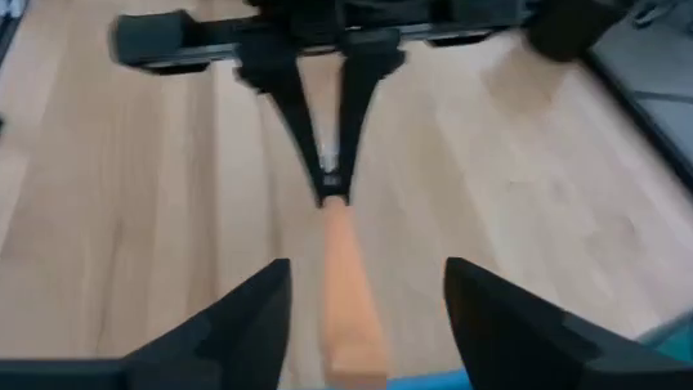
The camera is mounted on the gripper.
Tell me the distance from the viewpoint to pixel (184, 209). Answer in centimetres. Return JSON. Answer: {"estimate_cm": 31.6}
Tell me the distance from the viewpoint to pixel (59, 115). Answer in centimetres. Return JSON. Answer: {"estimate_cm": 33.9}
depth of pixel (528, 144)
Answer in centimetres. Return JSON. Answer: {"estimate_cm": 48.2}
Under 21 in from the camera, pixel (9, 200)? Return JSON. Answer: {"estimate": true}
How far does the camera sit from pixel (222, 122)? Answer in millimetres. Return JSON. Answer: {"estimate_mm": 380}
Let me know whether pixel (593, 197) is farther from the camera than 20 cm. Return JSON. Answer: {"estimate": true}
